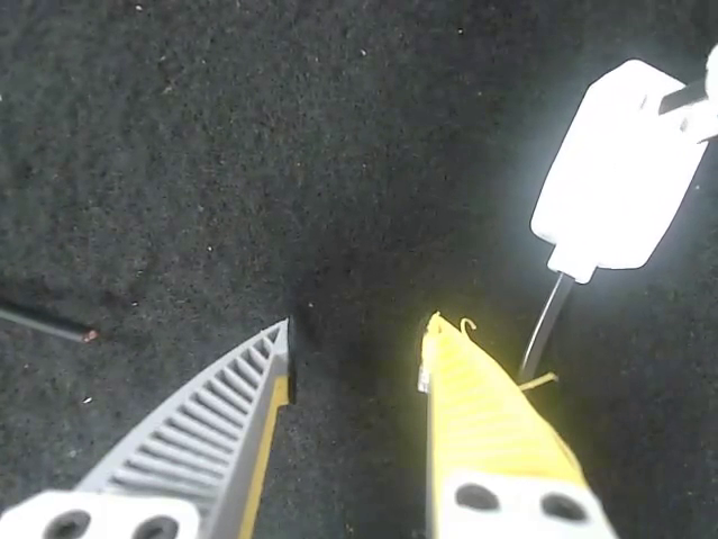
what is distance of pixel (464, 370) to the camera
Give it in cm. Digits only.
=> 10.7
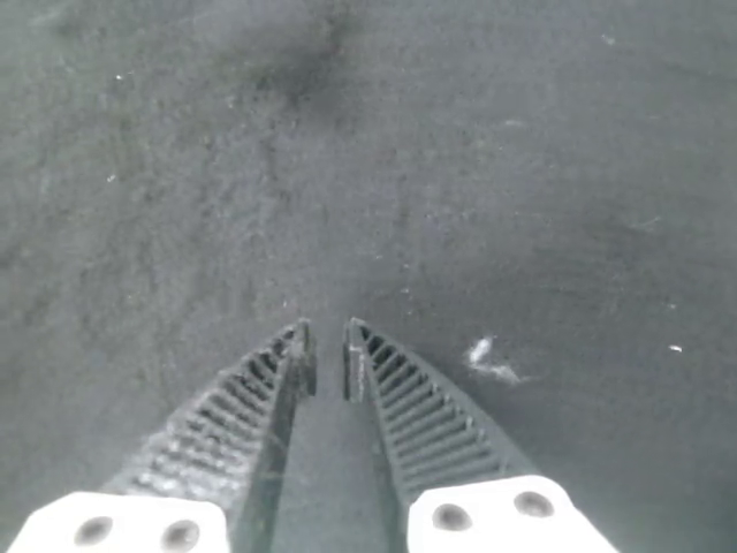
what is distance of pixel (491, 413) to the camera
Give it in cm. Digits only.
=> 13.4
